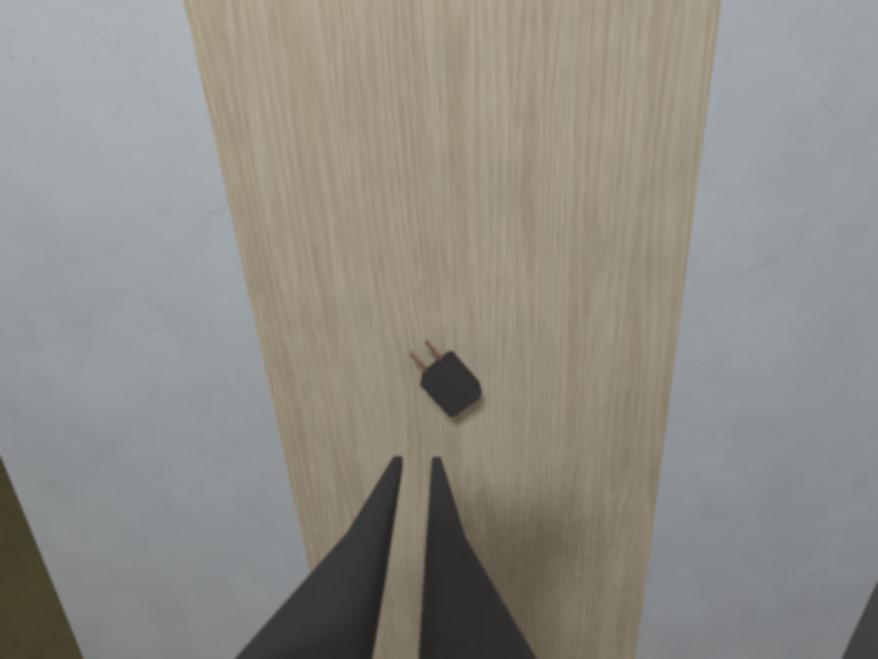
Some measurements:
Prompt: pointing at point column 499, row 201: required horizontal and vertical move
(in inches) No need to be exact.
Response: 2 right / 4 up

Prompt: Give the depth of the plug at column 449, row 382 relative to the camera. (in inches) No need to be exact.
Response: 9

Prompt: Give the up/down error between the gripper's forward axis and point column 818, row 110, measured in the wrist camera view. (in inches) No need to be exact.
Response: 6 up

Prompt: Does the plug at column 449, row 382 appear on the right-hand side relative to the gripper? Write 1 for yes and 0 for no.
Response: 1

